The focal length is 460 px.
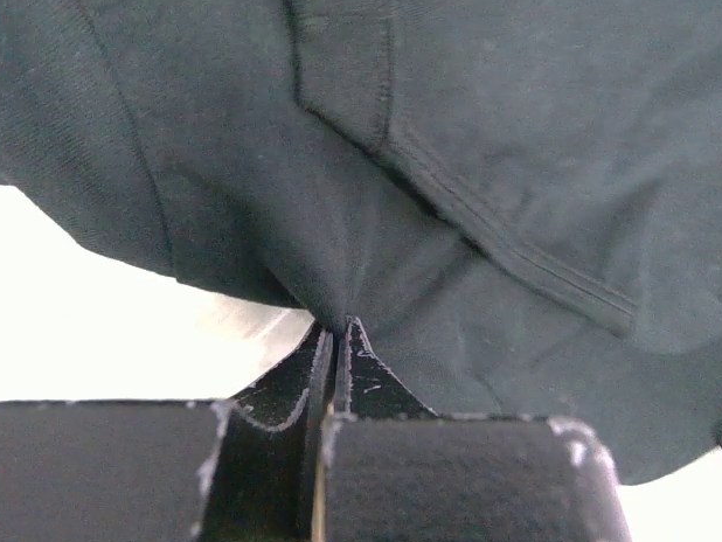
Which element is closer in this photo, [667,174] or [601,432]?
[667,174]

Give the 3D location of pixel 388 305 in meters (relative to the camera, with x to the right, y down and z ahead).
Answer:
(0.010, 0.013, 0.171)

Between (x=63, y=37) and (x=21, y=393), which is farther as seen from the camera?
(x=21, y=393)

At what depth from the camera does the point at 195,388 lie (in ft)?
0.534

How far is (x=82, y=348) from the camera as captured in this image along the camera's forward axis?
0.463ft

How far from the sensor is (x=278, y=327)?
16.7 centimetres

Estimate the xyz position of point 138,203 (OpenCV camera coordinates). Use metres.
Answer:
(-0.063, -0.019, 0.127)

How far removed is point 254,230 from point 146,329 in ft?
0.161

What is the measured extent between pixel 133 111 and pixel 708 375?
0.314 metres

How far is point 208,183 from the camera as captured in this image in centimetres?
13.2

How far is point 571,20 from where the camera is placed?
15.3cm

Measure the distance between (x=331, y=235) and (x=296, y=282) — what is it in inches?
0.75

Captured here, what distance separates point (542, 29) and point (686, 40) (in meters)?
0.068

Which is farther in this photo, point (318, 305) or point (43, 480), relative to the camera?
point (318, 305)

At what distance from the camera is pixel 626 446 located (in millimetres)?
262

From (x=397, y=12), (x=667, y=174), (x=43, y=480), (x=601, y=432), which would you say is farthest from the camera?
(x=601, y=432)

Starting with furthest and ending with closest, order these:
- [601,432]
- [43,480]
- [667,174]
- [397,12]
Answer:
[601,432]
[667,174]
[397,12]
[43,480]

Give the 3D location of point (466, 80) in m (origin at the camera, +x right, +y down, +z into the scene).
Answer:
(0.034, -0.061, 0.146)

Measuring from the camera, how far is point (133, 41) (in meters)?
0.114

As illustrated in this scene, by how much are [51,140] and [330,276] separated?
8.3cm

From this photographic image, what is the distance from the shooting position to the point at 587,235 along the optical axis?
0.621 ft

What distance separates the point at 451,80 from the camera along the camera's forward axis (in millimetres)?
145

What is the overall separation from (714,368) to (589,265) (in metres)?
0.137
